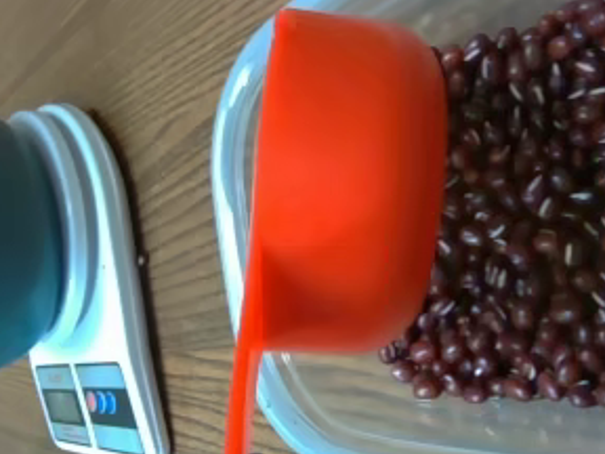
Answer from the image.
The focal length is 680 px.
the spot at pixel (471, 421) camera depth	7 in
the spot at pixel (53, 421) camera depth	18 in
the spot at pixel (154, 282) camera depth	15 in
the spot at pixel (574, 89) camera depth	7 in
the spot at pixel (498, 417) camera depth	7 in
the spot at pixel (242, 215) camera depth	7 in
